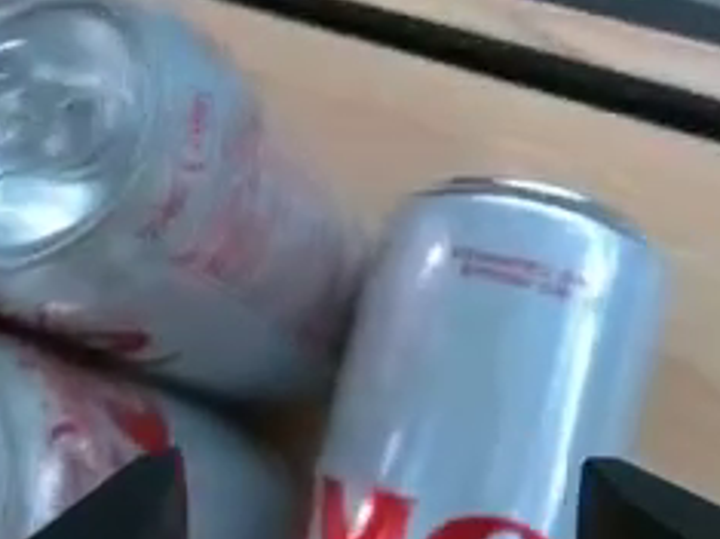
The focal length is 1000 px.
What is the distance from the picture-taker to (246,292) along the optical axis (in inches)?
7.81

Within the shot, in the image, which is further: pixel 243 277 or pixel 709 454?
pixel 709 454

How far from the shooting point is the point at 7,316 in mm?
185

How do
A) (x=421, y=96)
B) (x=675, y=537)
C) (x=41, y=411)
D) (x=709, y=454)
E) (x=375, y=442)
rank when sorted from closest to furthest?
(x=675, y=537)
(x=41, y=411)
(x=375, y=442)
(x=709, y=454)
(x=421, y=96)

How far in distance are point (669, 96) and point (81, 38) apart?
0.584 ft

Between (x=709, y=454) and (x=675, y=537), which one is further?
(x=709, y=454)

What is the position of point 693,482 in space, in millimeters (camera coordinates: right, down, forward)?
(80, 51, 240)

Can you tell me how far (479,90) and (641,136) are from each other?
0.152ft

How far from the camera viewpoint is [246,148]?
0.184 m

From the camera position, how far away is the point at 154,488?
3.59 inches

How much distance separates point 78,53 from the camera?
0.575ft

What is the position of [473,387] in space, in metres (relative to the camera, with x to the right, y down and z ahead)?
(0.021, 0.022, 0.184)

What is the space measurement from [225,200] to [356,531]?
0.213 ft

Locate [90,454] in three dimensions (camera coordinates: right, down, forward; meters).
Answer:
(-0.047, 0.033, 0.171)

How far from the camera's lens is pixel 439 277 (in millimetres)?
191

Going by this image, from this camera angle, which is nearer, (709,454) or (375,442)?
(375,442)

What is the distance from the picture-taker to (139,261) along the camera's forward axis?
0.562 ft

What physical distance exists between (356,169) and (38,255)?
0.137m

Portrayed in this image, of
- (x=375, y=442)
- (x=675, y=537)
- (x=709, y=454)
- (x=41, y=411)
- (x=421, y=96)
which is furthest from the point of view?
(x=421, y=96)

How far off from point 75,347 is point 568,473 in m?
0.100

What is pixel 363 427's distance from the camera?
18.9 cm

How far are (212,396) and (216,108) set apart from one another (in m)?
0.088

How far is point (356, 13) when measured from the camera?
0.331 meters
